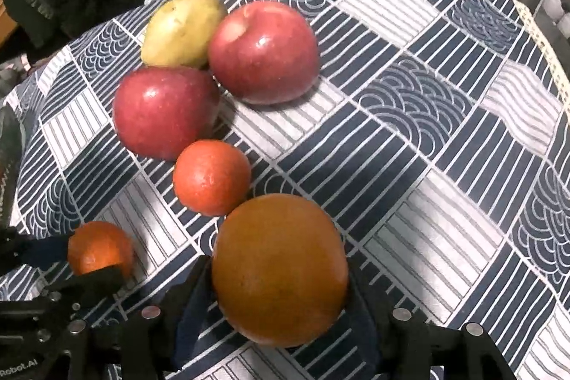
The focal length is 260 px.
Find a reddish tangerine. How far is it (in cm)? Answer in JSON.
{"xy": [212, 176], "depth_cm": 13.1}
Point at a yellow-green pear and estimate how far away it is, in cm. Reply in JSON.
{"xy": [182, 29], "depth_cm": 15.1}
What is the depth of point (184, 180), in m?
0.135
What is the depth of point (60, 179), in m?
0.190
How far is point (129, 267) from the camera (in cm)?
14.4
